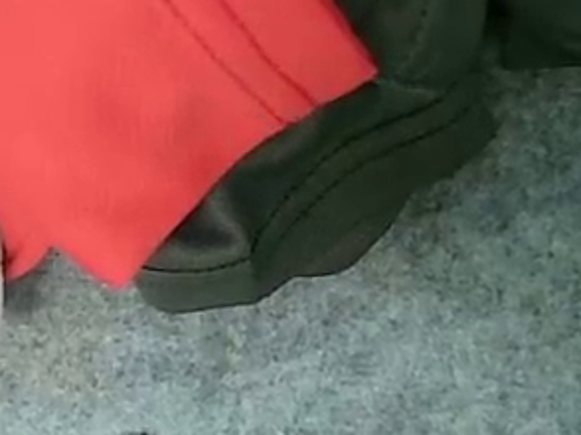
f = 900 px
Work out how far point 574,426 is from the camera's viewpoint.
Depth: 18.9 centimetres.
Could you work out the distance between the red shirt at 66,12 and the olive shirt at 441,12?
Just about 6.5 centimetres.
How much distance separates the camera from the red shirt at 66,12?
Approximately 12.1 centimetres.
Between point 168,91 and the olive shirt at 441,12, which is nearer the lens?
Looks like point 168,91.
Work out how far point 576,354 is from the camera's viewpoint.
Somewhere near 18.9 centimetres.
